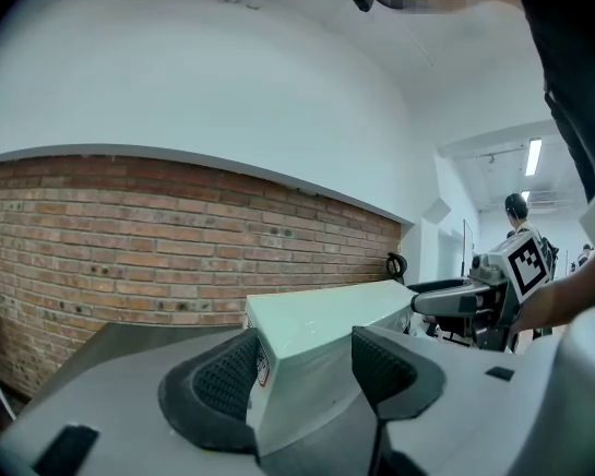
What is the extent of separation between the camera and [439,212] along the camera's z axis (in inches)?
46.24

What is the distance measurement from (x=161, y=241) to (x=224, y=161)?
400 mm

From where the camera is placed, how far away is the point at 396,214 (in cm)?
104.6

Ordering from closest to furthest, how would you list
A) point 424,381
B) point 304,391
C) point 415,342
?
point 424,381 → point 415,342 → point 304,391

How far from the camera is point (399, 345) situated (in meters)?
0.060

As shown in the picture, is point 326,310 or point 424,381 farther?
point 326,310

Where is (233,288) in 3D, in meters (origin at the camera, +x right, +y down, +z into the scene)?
(-0.282, 0.218, 0.675)

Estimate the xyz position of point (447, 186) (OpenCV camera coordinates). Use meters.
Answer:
(1.373, -0.503, 1.157)

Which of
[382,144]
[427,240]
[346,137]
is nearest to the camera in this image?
[346,137]

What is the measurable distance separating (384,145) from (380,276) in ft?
3.228

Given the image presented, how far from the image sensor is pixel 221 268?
659 millimetres

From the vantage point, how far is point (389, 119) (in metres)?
1.109

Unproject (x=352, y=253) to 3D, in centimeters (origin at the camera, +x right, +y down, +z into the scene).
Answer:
(34.8, 10.0, 101.1)

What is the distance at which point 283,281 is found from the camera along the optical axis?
78.5 cm

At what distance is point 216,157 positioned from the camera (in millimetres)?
551

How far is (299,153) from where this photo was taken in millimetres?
704

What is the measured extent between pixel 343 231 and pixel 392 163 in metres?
0.669

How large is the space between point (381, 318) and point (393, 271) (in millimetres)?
1102

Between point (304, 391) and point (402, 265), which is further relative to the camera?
point (402, 265)

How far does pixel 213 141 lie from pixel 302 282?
747 millimetres

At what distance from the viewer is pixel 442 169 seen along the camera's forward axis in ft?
3.731

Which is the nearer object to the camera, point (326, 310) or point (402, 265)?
point (326, 310)

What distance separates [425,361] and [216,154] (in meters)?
0.706
